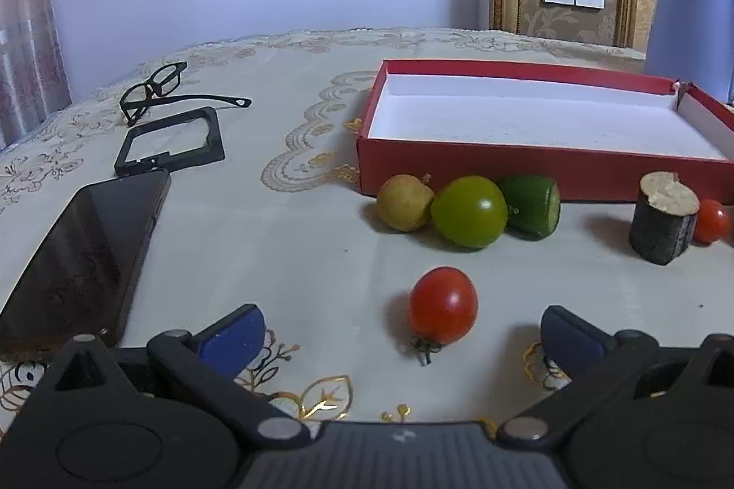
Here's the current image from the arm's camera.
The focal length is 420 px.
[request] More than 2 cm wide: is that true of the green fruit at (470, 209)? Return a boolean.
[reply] True
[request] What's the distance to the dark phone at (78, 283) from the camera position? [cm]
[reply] Roughly 15.7 cm
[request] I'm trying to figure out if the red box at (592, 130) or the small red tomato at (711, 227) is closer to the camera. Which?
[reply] The small red tomato
